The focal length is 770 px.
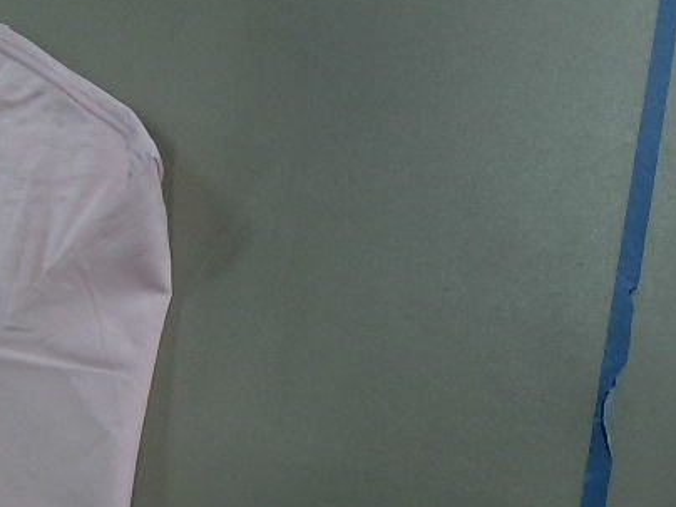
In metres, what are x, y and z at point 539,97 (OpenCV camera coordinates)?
(0.093, -0.072, 0.356)

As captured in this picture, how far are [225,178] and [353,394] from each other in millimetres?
116

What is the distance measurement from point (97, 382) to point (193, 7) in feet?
0.608

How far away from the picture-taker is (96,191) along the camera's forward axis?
0.369m

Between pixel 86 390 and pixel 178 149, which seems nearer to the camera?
pixel 86 390

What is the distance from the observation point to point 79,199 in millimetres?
368

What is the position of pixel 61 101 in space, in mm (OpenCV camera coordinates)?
(-129, -71, 386)

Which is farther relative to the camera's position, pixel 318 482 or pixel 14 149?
pixel 14 149

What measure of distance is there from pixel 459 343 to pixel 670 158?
128mm

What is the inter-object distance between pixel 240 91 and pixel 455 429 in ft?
0.612

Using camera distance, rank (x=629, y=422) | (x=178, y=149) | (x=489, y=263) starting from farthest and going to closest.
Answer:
(x=178, y=149), (x=489, y=263), (x=629, y=422)

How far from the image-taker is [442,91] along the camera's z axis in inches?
14.29

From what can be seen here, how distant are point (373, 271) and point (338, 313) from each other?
24 mm

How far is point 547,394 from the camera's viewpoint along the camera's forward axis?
313mm

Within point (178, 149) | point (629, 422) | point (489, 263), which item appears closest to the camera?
point (629, 422)

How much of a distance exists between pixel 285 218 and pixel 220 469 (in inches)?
4.43

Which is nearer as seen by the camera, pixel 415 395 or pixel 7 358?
pixel 415 395

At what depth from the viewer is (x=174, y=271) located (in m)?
0.352

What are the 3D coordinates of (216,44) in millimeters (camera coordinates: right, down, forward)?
(-57, -99, 386)

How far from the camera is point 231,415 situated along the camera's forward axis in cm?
32.8

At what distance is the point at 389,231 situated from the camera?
13.58 inches

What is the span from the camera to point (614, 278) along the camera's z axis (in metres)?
0.325

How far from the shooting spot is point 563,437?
30.7cm
